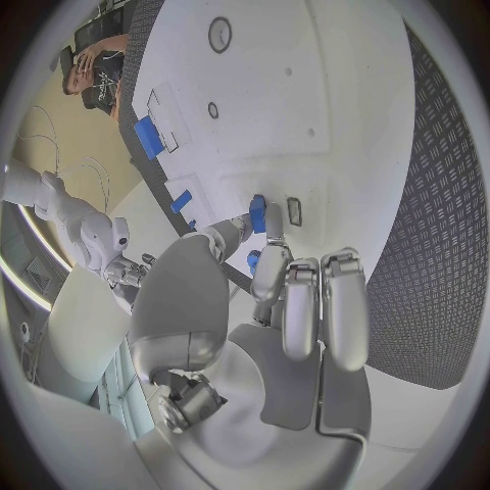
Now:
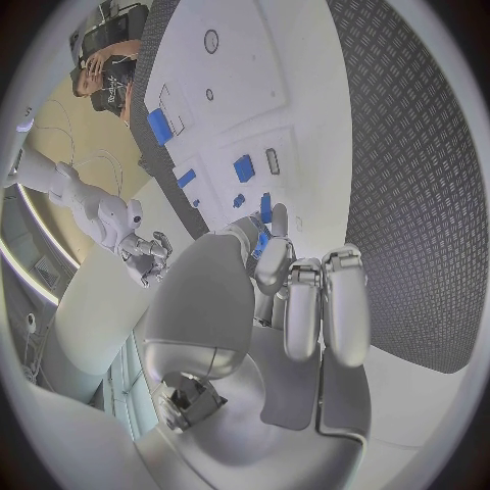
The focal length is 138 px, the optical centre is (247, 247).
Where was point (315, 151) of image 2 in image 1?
[351, 214]
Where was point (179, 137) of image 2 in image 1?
[172, 154]
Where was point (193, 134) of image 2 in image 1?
[189, 152]
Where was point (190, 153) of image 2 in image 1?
[185, 172]
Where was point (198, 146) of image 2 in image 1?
[195, 167]
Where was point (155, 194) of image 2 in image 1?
[147, 196]
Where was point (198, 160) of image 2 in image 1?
[196, 184]
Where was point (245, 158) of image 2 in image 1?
[259, 202]
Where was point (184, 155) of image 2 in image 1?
[178, 172]
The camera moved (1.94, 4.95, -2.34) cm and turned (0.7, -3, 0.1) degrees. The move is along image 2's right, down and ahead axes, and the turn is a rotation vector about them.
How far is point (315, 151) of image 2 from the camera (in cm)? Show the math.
In image 1: (351, 214)
Lens distortion: too large to triangulate
Depth by eye: about 10.2 cm
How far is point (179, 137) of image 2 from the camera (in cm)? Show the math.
In image 1: (172, 154)
Lens distortion: too large to triangulate
Depth by eye: about 22.3 cm
